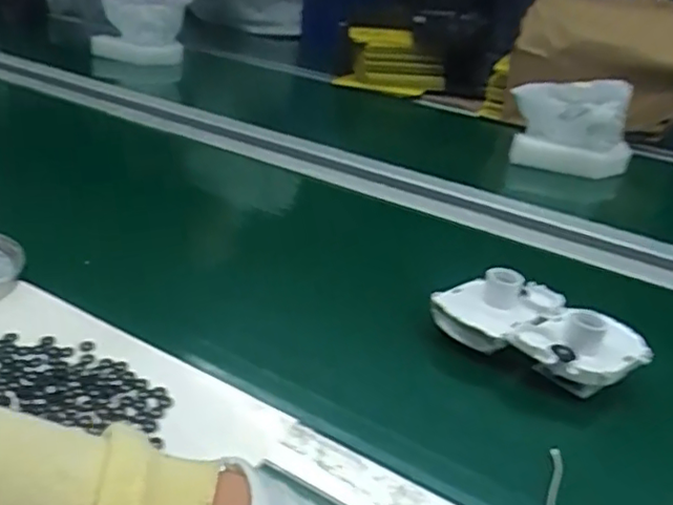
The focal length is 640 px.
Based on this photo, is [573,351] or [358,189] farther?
[358,189]

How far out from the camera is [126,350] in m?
0.462

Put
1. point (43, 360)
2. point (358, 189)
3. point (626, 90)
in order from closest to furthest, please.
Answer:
point (43, 360), point (358, 189), point (626, 90)

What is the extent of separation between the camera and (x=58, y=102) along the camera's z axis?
1.076 meters

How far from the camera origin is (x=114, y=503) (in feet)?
0.743

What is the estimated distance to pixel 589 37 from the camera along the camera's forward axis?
109.1cm

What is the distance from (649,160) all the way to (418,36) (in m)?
0.580

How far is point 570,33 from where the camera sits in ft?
3.597

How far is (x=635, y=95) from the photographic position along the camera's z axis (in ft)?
3.413

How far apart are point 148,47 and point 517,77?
792 millimetres

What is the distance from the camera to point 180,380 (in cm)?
44.1

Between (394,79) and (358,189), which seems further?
(394,79)

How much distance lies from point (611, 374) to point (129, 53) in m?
1.129

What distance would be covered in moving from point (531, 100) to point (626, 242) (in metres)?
0.328

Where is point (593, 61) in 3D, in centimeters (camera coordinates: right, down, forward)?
(42.2, -31.6, 107.7)

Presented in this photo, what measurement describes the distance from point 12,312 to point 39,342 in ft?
0.144

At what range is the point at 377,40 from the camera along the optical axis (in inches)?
53.71

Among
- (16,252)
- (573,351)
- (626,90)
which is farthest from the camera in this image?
(626,90)

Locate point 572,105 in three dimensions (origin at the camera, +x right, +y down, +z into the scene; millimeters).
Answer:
(348, -219, 968)

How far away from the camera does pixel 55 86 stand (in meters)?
1.030

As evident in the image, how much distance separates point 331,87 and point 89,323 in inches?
40.94

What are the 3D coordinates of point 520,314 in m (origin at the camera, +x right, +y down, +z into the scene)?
(0.149, 0.050, 0.542)

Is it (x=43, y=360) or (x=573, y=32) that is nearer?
(x=43, y=360)
